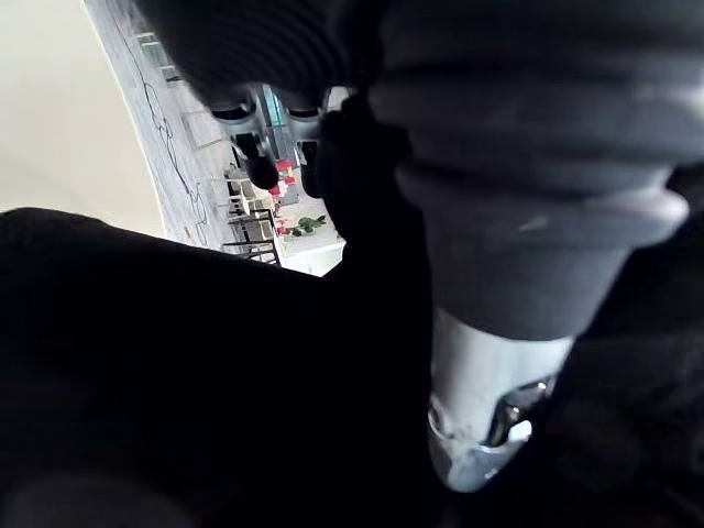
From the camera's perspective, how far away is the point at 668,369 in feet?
0.27

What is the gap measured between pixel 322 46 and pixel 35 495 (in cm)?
17.0

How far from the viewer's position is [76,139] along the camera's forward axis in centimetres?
29.9

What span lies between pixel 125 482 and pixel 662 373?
0.486ft

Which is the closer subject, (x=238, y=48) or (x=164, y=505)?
(x=238, y=48)

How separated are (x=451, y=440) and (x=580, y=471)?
4.0 cm

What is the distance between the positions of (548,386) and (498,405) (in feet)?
0.04

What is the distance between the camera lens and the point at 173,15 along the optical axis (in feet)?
0.21

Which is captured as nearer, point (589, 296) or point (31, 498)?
point (589, 296)

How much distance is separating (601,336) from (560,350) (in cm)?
2.9

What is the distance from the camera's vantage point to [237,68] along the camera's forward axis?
0.08 metres

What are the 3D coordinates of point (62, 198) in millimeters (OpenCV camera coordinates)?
(-265, -69, 299)

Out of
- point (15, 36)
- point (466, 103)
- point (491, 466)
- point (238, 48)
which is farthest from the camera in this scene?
point (15, 36)

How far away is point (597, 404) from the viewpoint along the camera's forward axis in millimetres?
93

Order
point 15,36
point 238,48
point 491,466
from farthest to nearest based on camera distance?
point 15,36
point 491,466
point 238,48

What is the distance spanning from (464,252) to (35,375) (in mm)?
175

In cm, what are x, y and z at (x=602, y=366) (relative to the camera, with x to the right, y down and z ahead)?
(6.5, 2.4, 8.9)

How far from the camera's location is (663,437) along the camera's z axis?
0.09 m

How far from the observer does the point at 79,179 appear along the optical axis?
12.02 inches

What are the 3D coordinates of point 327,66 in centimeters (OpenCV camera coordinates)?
(-0.7, -4.5, 7.1)

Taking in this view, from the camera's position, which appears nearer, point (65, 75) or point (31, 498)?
point (31, 498)

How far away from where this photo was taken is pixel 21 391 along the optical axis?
0.434ft

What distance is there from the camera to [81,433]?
0.336 feet
